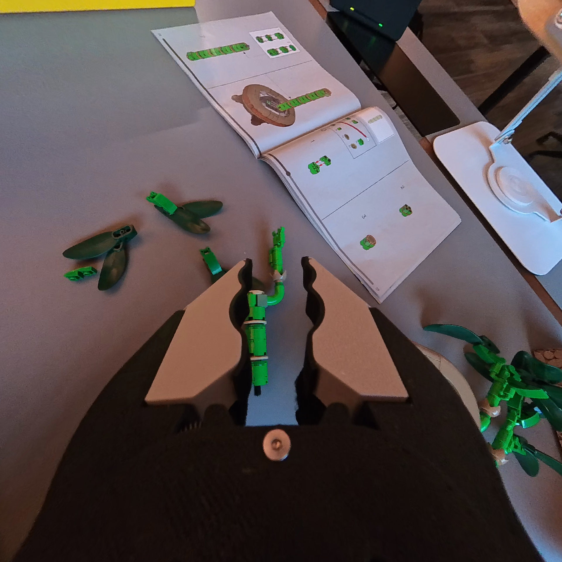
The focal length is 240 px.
Prompt: From the camera, how far is the small green plate seen at [80, 272]?
Response: 0.168 m

Prompt: What's the depth of the grey table seen at [91, 121] in this frame?
Response: 0.212 m

Prompt: Please estimate how far the open instruction booklet seen at [304, 137] lies from the small green plate seen at [80, 272].
Response: 0.242 m

Prompt: closest to cam between the open instruction booklet seen at [304, 137] and the spot at pixel [128, 318]?
Response: the spot at pixel [128, 318]

Prompt: Tell me the distance from the viewpoint to the spot at pixel [261, 136].
Response: 0.247 m

